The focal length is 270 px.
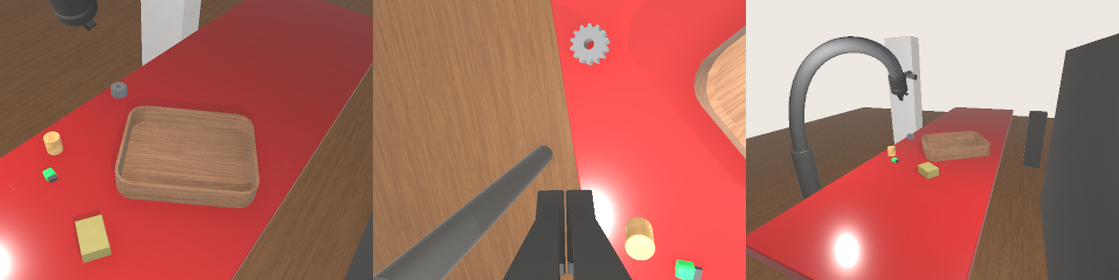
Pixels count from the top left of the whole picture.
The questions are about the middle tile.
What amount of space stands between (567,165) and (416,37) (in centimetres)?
93.1

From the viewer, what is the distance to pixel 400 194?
4.989 ft

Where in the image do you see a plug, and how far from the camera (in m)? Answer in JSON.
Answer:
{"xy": [688, 270], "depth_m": 0.307}

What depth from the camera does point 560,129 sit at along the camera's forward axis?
3.932 ft

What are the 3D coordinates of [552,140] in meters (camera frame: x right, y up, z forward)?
(-0.032, -0.004, 1.221)

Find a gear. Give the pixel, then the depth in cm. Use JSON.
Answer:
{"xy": [584, 40], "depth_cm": 26.9}

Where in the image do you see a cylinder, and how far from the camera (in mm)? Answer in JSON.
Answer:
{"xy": [639, 239], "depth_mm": 286}

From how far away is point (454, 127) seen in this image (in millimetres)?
1333

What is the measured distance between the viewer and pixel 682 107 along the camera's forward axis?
28.2 cm

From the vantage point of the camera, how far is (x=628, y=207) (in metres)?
0.323

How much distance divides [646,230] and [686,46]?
0.200 metres

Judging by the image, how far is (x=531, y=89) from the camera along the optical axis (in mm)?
1189

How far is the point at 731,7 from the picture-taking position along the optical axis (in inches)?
9.88

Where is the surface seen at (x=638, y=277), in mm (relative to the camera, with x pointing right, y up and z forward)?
(102, -178, 341)

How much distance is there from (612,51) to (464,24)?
1.108 metres

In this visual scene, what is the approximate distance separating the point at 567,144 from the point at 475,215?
63.2cm

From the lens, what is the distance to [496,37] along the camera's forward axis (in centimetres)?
117.5
